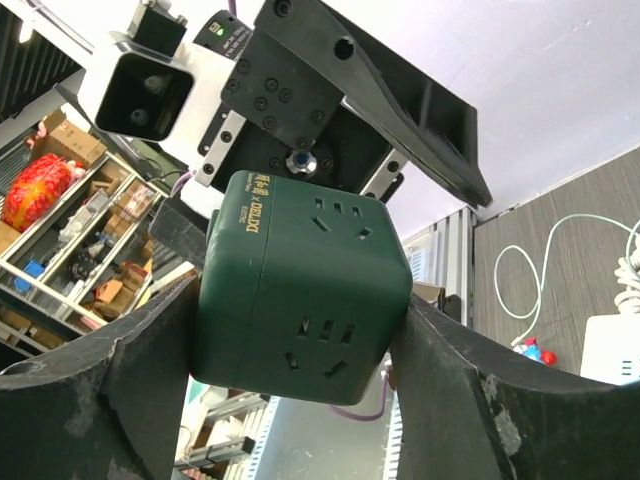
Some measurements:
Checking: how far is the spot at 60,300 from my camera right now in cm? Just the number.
339.2
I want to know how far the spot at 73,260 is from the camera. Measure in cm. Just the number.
366.6
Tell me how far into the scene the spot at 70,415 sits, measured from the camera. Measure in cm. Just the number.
6.2
